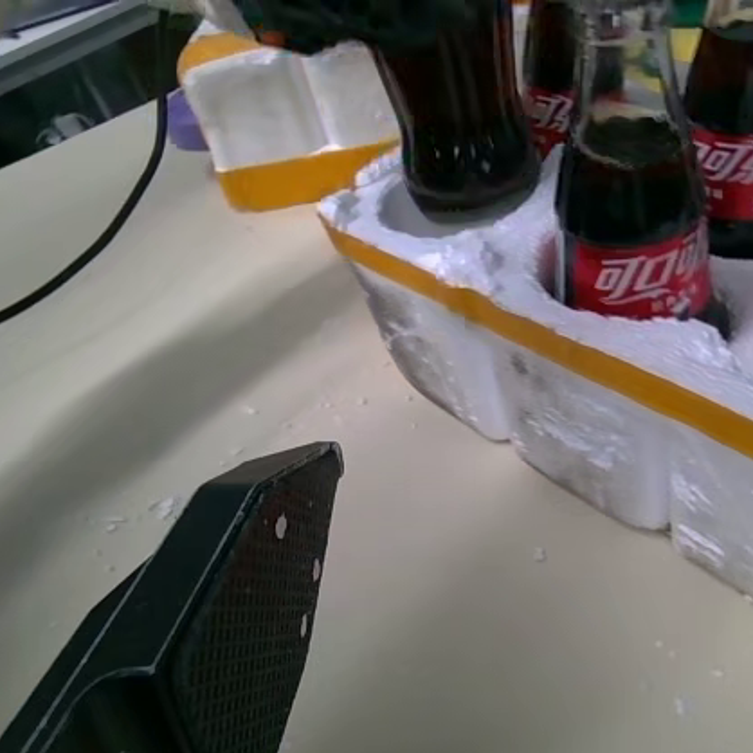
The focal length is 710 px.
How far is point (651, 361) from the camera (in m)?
0.205
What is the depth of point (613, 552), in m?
0.276
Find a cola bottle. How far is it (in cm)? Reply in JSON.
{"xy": [451, 89], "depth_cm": 25.9}
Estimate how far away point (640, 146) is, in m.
0.202
